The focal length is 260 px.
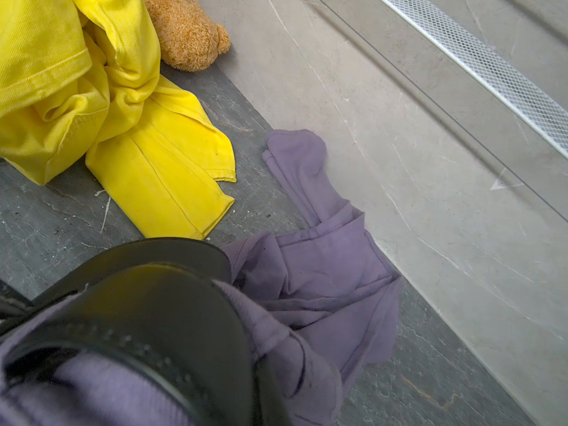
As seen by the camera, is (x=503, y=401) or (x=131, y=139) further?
(x=503, y=401)

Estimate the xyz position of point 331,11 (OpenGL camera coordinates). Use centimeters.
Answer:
(7.6, 31.5, -45.4)

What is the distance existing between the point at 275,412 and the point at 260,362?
1.8 centimetres

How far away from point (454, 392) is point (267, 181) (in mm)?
439

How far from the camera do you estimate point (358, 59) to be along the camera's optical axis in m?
0.462

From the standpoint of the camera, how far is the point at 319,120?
0.541 metres

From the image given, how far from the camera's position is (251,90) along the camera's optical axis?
1.967 ft

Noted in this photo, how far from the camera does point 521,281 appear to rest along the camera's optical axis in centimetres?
46.3

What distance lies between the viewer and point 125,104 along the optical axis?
362 mm

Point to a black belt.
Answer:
[166,298]

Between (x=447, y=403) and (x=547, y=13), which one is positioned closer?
(x=547, y=13)

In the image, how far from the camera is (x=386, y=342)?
16.21 inches

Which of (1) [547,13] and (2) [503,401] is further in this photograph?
(2) [503,401]

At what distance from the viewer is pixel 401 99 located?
452 millimetres

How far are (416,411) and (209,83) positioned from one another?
0.654m

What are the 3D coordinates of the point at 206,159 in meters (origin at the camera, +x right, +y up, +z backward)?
(-0.138, 0.087, -0.446)

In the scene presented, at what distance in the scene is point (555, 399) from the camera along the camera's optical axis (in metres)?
0.508

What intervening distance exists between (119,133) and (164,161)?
75 mm
